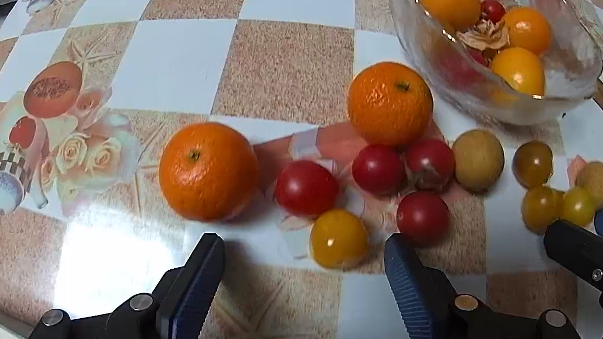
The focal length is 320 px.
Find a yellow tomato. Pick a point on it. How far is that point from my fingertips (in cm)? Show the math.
Where the fingertips would meet: at (303, 239), depth ≈ 13.1 cm
Yellow tomato: at (339, 238), depth ≈ 10.9 cm
Forward = object depth - fingertip depth = 10.9 - 13.1 = -2.2 cm
Right of the fingertips ≈ 1.2 cm
Down from the fingertips ≈ -0.6 cm
Total distance = sqrt(forward^2 + right^2 + down^2) = sqrt((-2.2)^2 + 1.2^2 + (-0.6)^2) = 2.6 cm
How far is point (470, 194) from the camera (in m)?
0.134
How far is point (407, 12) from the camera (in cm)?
12.1
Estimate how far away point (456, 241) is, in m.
0.126
